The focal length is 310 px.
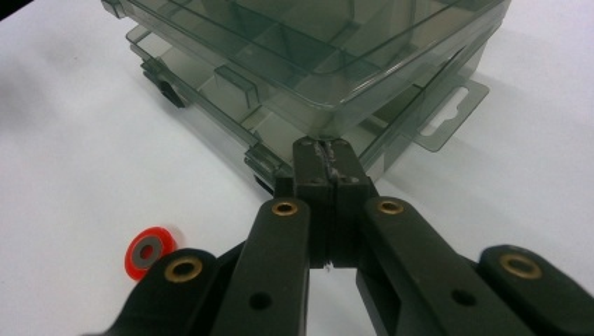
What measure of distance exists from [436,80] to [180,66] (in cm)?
15.2

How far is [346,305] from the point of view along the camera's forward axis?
0.133 meters

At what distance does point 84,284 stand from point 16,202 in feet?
0.333

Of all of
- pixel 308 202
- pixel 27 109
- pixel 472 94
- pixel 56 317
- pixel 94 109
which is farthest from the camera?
pixel 27 109

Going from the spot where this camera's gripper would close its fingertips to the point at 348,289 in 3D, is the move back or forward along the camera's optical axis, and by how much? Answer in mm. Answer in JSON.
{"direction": "forward", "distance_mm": 24}

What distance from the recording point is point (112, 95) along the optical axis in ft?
0.823

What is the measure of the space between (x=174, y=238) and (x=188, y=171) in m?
0.043

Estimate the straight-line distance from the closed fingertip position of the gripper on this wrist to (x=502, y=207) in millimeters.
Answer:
91

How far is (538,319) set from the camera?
4.9cm

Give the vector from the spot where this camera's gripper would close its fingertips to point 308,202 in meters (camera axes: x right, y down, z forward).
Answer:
(-0.005, 0.003, -0.031)

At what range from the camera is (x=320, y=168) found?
88mm

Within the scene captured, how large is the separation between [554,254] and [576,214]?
22 millimetres

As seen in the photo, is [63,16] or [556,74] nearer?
[556,74]

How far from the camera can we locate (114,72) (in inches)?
10.57

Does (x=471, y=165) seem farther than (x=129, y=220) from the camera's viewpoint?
No

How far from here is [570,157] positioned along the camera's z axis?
144 millimetres

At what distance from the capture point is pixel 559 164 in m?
0.144

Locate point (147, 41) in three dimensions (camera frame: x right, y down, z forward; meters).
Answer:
(-0.105, -0.089, 0.213)

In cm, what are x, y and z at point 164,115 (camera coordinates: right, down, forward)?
(-9.7, -3.9, 22.4)

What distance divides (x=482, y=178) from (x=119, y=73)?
0.287m

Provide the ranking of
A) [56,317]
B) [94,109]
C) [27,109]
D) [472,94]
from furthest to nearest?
[27,109]
[94,109]
[56,317]
[472,94]

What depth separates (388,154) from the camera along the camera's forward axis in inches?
5.88

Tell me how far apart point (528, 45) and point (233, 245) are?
209 millimetres

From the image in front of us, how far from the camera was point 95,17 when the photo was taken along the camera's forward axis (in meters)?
0.329

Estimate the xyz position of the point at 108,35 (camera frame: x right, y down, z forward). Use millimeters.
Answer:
(-189, -133, 304)

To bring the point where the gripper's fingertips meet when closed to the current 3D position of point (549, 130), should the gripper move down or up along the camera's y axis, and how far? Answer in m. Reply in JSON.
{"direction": "up", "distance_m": 0.025}

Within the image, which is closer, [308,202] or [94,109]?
[308,202]
